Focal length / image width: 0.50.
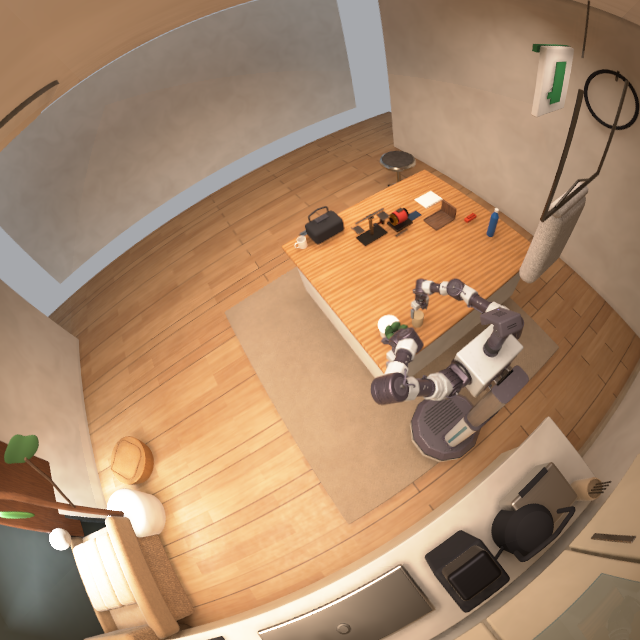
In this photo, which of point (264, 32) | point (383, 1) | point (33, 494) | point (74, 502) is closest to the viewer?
point (33, 494)

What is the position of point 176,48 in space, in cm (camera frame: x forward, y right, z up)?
(315.2, -213.4, 403.8)

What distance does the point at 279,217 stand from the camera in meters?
4.02

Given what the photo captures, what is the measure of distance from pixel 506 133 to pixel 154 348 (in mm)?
4611

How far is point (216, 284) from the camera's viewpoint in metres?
3.63

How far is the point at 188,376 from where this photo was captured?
3061 millimetres

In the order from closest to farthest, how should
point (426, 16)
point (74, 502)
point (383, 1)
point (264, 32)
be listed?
point (74, 502) < point (426, 16) < point (383, 1) < point (264, 32)

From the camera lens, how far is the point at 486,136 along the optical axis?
2.84m

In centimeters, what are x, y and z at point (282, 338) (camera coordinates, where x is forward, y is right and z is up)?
(304.6, -36.2, -17.8)

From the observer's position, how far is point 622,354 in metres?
2.18

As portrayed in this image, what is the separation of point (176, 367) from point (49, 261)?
12.774 ft

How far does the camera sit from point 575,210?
51.28 inches

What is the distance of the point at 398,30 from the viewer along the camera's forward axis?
8.736 feet

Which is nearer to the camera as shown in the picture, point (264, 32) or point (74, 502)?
point (74, 502)

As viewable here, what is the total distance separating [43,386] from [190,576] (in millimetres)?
2530

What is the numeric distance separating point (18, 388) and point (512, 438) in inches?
182.87

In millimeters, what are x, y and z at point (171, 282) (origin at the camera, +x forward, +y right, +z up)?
(3836, -1946, 491)

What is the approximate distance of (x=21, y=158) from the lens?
2.83m

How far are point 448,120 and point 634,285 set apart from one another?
2.85 metres

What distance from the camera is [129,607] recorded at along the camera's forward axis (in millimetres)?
1509

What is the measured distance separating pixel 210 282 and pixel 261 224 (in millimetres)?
1040

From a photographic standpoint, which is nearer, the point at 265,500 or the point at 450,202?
the point at 265,500

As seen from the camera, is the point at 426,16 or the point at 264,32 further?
the point at 264,32
